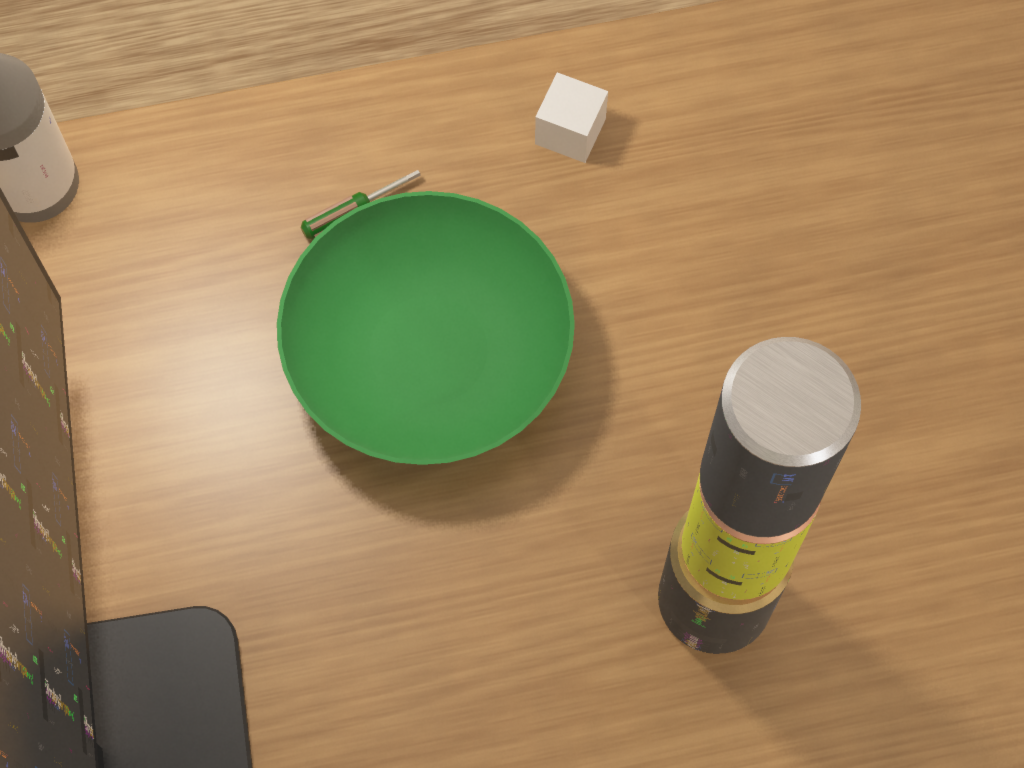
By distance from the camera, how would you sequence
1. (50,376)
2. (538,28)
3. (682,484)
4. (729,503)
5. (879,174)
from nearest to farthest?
1. (729,503)
2. (50,376)
3. (682,484)
4. (879,174)
5. (538,28)

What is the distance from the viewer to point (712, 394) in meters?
1.256

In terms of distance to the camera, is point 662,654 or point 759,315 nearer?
point 662,654

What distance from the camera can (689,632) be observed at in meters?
1.157

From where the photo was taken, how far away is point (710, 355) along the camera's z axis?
126.6 centimetres

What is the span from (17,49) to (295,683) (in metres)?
1.434

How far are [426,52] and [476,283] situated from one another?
1156 millimetres

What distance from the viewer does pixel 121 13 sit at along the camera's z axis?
2396 mm

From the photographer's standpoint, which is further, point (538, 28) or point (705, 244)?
point (538, 28)

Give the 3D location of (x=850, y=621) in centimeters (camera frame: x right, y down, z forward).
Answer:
(21.9, 15.4, 119.7)

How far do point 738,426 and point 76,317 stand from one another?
57.9 centimetres

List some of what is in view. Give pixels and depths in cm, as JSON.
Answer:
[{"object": "cube", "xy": [571, 117], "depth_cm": 129.0}, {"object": "can", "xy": [778, 435], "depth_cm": 86.8}]

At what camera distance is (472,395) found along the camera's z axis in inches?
49.24

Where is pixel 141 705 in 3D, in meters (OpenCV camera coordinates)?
(-0.234, 0.203, 1.167)

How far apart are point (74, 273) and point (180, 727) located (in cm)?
33.3

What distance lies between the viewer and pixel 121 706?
116.7cm

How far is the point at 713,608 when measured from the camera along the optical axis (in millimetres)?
1091

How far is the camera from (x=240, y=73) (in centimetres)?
236.3
